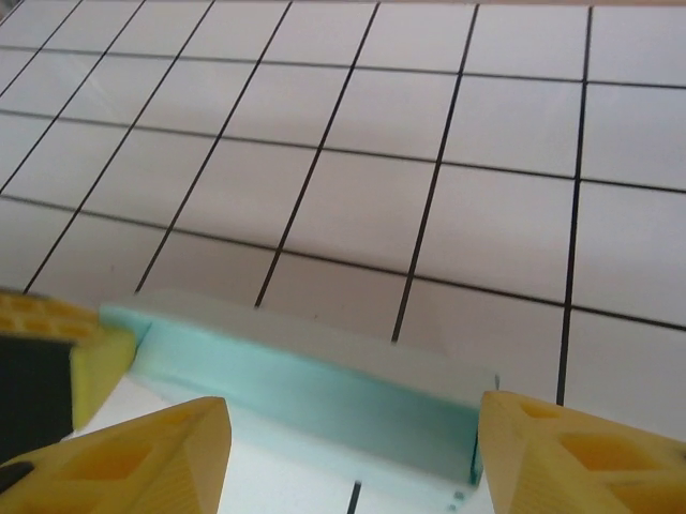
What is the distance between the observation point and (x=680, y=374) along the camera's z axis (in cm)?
23.5

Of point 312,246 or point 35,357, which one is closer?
point 35,357

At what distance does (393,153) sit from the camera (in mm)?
342

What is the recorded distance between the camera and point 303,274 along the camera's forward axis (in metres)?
0.31

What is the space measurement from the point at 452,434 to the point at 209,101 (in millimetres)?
387

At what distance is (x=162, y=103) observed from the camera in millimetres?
422

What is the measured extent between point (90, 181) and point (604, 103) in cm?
44.5

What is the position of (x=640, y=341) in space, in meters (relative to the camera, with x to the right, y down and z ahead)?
(0.175, 0.047, 0.247)

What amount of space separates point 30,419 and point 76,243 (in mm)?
260

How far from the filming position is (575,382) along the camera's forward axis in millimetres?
243

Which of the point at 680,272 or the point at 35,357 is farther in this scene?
the point at 680,272

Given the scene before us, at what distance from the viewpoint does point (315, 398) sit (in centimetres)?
14.6

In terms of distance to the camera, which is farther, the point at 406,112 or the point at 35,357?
the point at 406,112

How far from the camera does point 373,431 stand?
14.0 cm

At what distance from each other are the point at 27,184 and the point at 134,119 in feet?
0.39

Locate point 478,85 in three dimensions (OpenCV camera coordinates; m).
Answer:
(0.116, -0.151, 0.361)

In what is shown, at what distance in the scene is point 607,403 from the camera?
0.771ft
